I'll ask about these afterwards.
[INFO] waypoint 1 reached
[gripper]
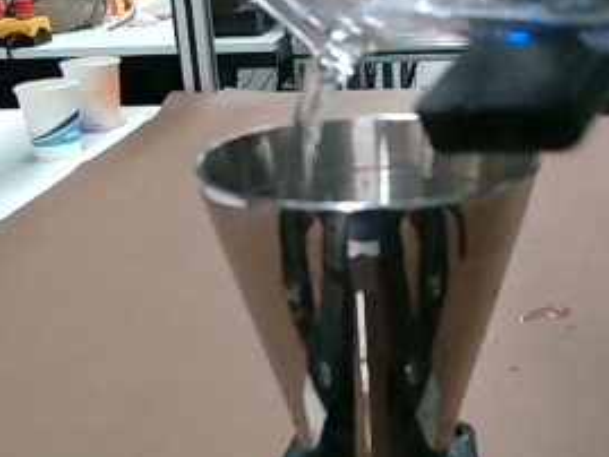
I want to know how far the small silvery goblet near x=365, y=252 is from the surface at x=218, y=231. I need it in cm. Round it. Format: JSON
{"estimate_cm": 2}
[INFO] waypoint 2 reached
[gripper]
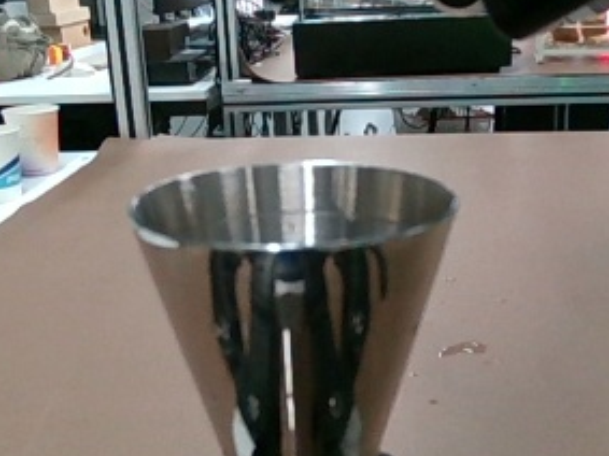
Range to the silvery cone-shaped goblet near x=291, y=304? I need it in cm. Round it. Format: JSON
{"estimate_cm": 11}
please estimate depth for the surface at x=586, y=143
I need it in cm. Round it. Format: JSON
{"estimate_cm": 112}
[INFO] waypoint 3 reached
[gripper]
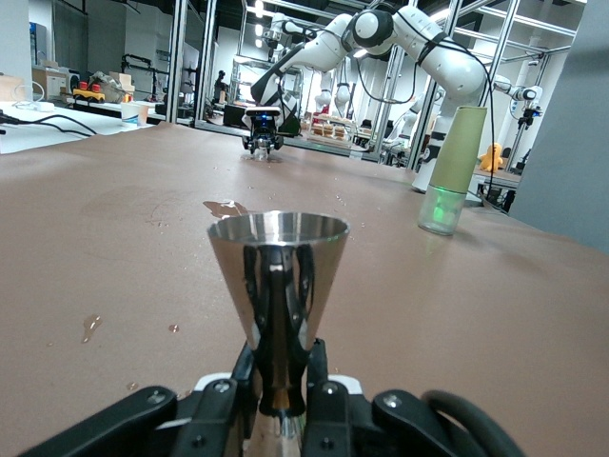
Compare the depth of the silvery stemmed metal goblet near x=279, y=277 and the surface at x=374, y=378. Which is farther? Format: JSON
{"estimate": "surface at x=374, y=378"}
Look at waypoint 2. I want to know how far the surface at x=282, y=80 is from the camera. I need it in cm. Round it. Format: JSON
{"estimate_cm": 180}
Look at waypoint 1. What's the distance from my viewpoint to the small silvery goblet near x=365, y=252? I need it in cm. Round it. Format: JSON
{"estimate_cm": 11}
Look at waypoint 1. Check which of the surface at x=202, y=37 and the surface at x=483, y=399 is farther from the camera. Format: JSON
{"estimate": "surface at x=202, y=37"}
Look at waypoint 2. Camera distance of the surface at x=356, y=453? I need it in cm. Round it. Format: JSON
{"estimate_cm": 13}
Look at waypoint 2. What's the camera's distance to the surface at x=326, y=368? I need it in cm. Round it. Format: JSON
{"estimate_cm": 12}
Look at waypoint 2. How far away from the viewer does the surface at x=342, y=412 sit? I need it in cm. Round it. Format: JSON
{"estimate_cm": 12}
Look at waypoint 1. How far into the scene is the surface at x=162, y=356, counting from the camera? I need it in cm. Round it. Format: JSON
{"estimate_cm": 56}
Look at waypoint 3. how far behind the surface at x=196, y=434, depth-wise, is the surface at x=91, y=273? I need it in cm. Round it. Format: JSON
{"estimate_cm": 23}
